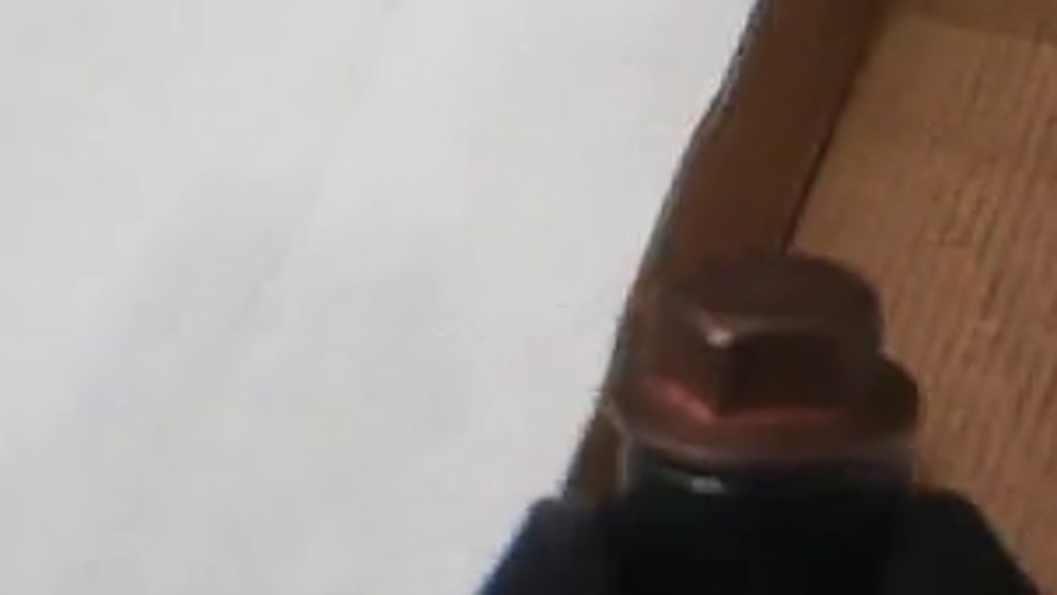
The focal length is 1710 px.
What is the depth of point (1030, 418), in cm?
31.1
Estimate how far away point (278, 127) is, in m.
0.40
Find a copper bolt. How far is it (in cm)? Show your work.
Location: (761, 365)
Endpoints: (625, 368), (884, 354)
Size in pixels = √((884 − 625)² + (368 − 354)²) = 259 px
True size ≈ 1.6 cm
Depth = focal length × true size ÷ size in pixels = 1710 × 1.6 ÷ 259 = 10.6 cm
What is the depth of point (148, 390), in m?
0.38
